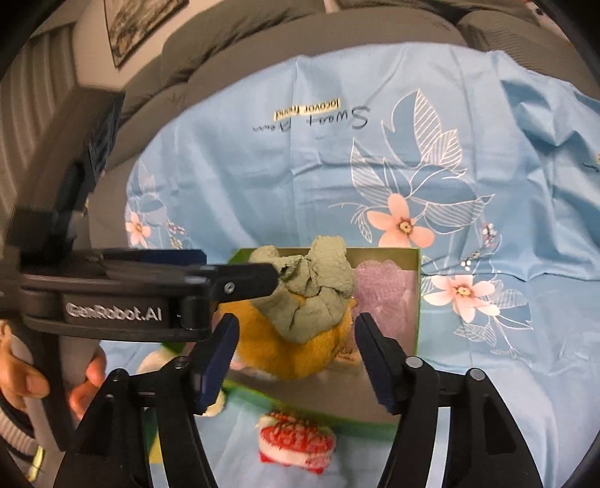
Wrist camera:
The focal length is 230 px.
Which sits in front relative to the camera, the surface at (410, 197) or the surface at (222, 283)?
The surface at (222, 283).
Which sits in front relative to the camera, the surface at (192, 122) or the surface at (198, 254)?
The surface at (198, 254).
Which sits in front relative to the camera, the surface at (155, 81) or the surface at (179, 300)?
The surface at (179, 300).
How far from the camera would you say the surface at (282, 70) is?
Around 11.3 inches.
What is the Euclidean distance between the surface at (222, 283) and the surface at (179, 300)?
Around 0.9 inches.
